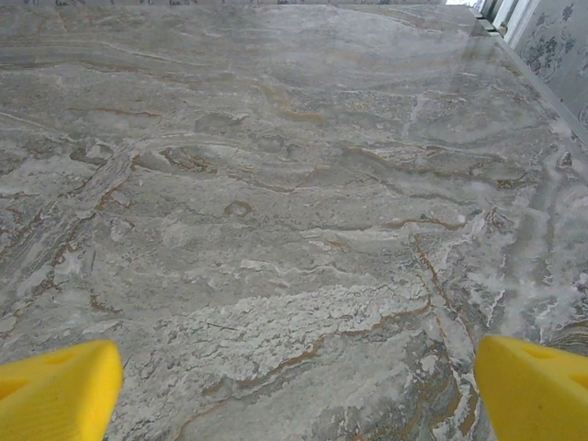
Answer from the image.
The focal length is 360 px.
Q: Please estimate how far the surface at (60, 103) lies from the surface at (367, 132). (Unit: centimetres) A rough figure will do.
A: 22
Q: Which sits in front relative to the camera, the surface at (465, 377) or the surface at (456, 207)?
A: surface at (465, 377)
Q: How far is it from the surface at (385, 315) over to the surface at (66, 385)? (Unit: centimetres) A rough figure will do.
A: 13
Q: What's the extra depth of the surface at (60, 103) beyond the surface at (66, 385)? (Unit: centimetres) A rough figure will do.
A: 18
